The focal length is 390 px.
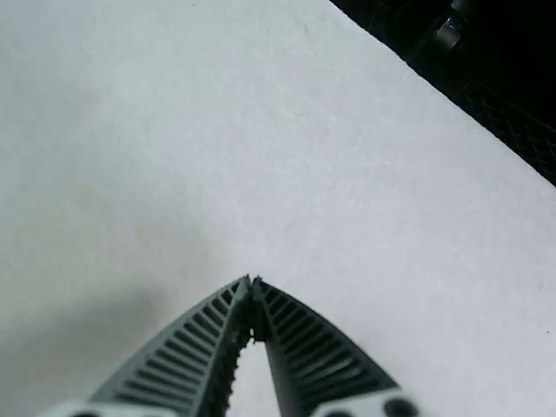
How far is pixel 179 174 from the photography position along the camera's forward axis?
0.161m

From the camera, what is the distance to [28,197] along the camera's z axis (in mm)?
140

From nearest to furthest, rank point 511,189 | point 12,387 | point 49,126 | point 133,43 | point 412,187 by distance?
point 12,387
point 49,126
point 133,43
point 412,187
point 511,189

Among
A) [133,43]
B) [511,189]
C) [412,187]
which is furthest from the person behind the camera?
[511,189]

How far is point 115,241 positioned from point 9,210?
36 millimetres

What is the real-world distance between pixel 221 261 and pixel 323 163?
2.71 inches

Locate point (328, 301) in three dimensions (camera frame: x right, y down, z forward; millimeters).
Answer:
(21, 39, 164)

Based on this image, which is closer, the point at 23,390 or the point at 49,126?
the point at 23,390

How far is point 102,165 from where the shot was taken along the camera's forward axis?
15.3 centimetres

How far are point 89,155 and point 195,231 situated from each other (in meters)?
0.050

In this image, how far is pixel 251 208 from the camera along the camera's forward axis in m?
0.167

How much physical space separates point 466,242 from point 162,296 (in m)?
0.150

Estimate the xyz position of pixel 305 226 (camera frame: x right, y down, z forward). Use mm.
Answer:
(12, 8, 172)

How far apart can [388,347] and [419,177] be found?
3.46 inches

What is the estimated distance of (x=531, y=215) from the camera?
0.730ft

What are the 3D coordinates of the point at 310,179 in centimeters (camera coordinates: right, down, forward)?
(1.5, -1.3, 18.2)

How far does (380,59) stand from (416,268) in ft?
0.396

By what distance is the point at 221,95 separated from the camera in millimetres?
181

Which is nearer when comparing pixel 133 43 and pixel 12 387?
pixel 12 387

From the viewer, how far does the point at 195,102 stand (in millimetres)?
176

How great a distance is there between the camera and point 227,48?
0.192m

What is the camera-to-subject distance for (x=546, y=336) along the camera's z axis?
0.645 ft

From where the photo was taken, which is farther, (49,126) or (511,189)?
(511,189)
